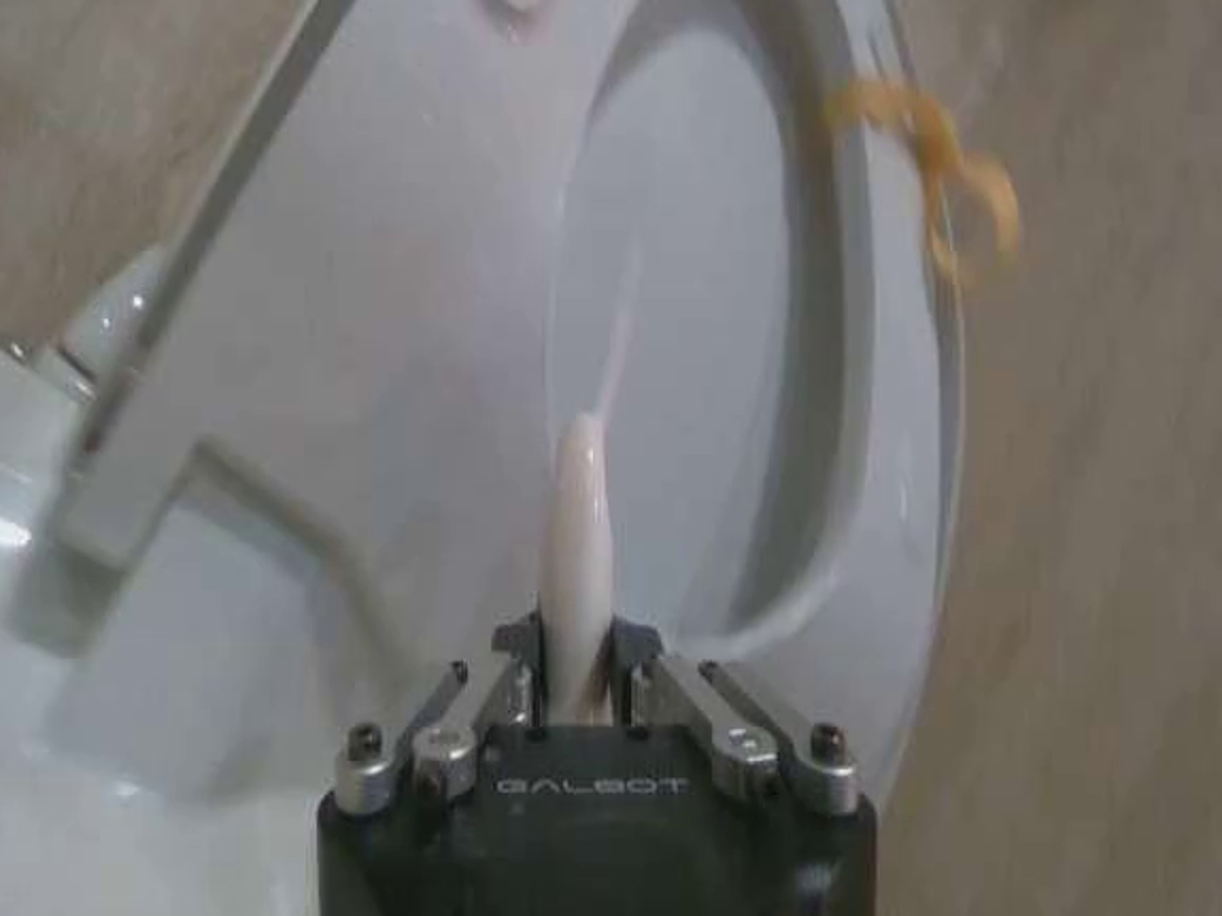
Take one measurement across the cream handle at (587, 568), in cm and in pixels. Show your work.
Physical span ≈ 1.9 cm
Edges: (542, 568), (613, 568)
Apparent span = 613 - 542 = 71 px
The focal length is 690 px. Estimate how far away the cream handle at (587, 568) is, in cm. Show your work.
Depth = focal length · physical span / apparent span = 690 · 1.9 / 71 = 18.5 cm
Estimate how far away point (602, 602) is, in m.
0.18
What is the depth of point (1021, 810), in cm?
55.0
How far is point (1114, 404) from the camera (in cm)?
63.3
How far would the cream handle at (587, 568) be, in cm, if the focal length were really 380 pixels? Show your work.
Depth = focal length · physical span / apparent span = 380 · 1.9 / 71 = 10.2 cm
